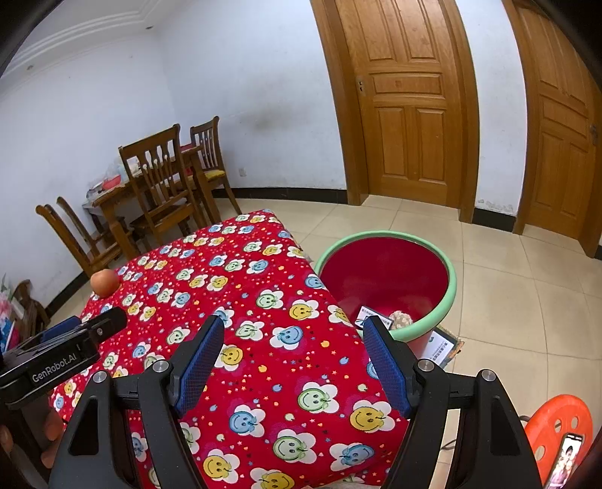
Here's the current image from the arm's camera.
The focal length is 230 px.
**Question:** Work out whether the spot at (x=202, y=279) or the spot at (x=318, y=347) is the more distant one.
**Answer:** the spot at (x=202, y=279)

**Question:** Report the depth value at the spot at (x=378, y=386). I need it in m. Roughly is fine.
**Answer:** 0.19 metres

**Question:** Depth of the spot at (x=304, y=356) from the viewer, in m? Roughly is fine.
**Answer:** 0.23 metres

